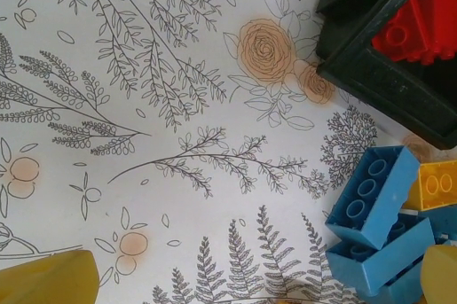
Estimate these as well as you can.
[request] Were the blue bricks located at (378, 218) moved across to the gripper's other side, would it appear right of the gripper in the image?
[reply] no
[request] If the gripper swept sideways toward the blue bricks located at (378, 218), which of its sides, right or left, would the gripper reach first, as seen from the camera?
[reply] left
